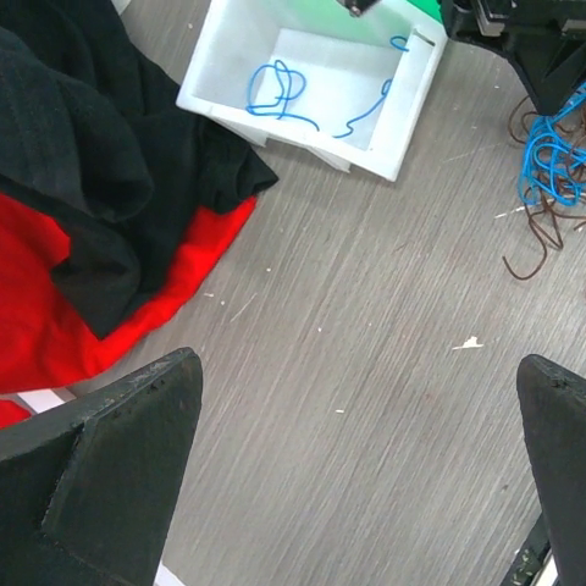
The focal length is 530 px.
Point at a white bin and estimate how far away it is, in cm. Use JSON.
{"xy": [332, 45], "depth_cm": 45.6}
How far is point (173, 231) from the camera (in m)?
0.467
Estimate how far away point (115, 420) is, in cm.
9.8
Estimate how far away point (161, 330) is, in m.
0.506
